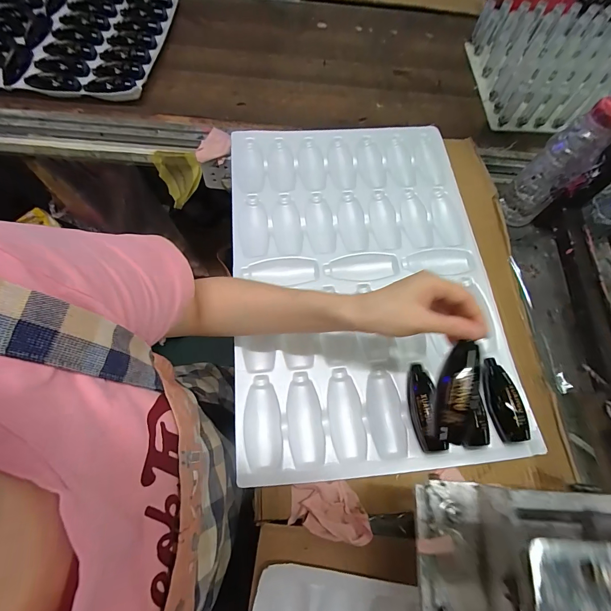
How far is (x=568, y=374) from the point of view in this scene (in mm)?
466

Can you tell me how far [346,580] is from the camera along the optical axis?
344 mm

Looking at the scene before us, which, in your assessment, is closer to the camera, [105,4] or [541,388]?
[541,388]

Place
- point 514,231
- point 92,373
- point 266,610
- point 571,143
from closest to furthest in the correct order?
1. point 92,373
2. point 266,610
3. point 571,143
4. point 514,231

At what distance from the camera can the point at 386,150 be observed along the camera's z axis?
571 mm

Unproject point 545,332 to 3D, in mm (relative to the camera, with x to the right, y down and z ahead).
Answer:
(360, 40, 498)

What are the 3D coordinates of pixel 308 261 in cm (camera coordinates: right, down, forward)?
(0.5, -6.5, 48.9)

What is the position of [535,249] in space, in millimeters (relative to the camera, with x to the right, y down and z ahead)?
(383, -93, 553)

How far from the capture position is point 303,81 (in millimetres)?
725

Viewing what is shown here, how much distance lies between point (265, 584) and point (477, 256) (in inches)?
19.68

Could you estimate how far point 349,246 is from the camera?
497mm

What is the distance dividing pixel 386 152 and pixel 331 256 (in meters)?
0.230

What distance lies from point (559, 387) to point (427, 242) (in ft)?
0.895

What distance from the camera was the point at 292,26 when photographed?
79.3cm

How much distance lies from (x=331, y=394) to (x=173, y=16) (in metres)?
0.930

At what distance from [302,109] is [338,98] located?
8.2cm

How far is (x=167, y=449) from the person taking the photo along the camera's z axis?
24.1 centimetres

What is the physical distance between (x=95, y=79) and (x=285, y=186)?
495 millimetres

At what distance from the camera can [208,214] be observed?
1.403 m

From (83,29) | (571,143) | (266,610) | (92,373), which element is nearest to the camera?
(92,373)

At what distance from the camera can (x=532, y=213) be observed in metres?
0.532

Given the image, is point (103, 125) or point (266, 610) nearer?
point (266, 610)

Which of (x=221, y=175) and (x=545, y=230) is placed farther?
(x=221, y=175)
